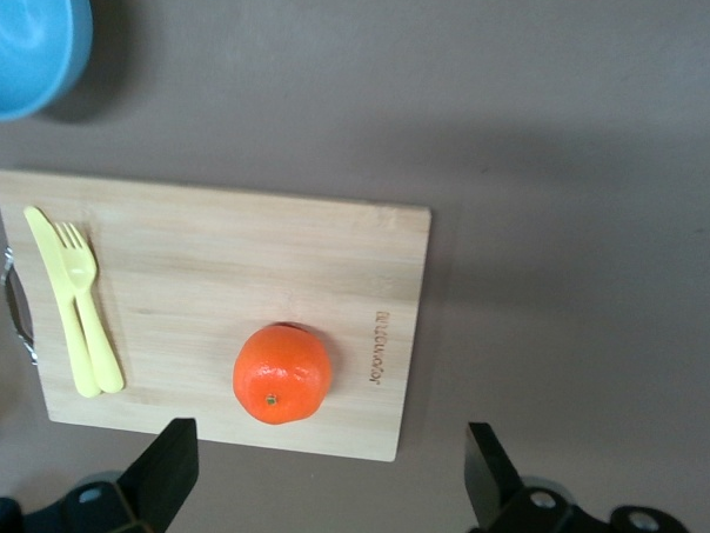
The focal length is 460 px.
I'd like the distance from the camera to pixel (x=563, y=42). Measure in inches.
Close to 11.7 in.
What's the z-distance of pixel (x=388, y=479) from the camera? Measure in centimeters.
Pixel (x=388, y=479) sits about 44.0 cm away.
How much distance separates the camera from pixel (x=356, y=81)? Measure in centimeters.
The depth is 31.4 cm.
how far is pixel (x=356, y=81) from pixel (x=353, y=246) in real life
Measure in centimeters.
Roughly 11.6 cm.
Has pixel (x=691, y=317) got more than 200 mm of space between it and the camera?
yes
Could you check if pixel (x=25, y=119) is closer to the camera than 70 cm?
yes
